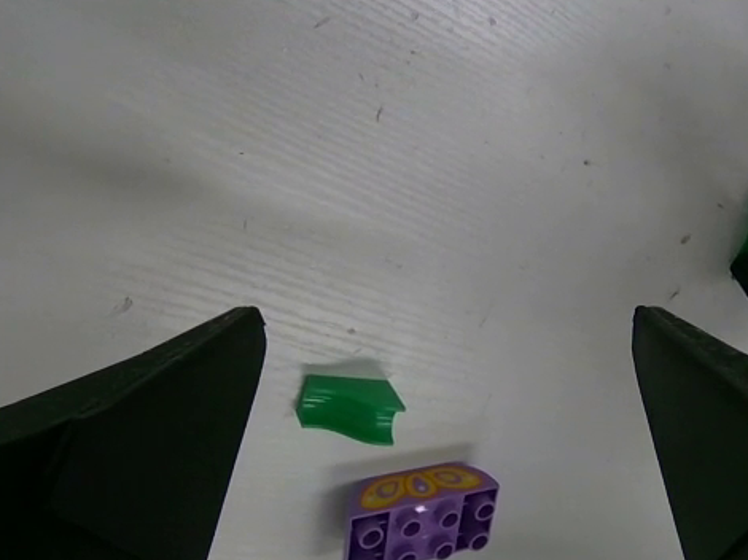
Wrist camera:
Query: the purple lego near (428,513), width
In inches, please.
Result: 1.4 in.
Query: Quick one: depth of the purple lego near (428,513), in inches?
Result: 9.4 in.
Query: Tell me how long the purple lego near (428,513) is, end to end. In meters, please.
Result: 0.059 m.
